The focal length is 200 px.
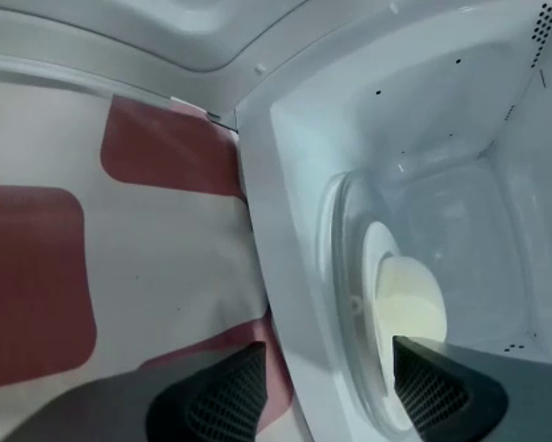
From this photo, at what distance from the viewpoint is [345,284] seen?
96mm

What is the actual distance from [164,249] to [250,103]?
9.0cm

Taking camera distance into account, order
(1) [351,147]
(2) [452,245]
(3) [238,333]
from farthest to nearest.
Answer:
(2) [452,245], (1) [351,147], (3) [238,333]

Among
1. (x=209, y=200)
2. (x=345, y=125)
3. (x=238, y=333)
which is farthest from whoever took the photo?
(x=345, y=125)

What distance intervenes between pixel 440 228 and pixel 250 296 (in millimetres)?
278

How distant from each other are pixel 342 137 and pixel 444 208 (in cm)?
20.6

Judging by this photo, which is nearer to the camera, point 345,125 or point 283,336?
point 283,336

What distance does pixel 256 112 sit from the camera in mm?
114

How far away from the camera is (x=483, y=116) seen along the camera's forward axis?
0.13 meters

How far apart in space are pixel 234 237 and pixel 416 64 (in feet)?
0.48

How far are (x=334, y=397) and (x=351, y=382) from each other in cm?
1.1

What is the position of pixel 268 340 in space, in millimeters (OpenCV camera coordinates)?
(-7, 70, 109)

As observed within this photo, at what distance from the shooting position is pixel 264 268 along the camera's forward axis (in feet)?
0.34

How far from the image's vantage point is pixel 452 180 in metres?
0.22

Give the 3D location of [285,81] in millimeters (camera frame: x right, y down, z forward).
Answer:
(2, -73, 97)

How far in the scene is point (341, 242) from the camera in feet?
0.35

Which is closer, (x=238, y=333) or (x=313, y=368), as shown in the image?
(x=313, y=368)

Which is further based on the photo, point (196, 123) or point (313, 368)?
point (196, 123)

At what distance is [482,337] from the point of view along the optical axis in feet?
0.53

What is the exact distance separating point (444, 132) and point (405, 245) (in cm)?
16.8

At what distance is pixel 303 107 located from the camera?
0.11 m

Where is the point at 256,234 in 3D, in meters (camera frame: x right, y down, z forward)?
(-0.011, 0.007, 0.107)

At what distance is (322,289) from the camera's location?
0.09 metres
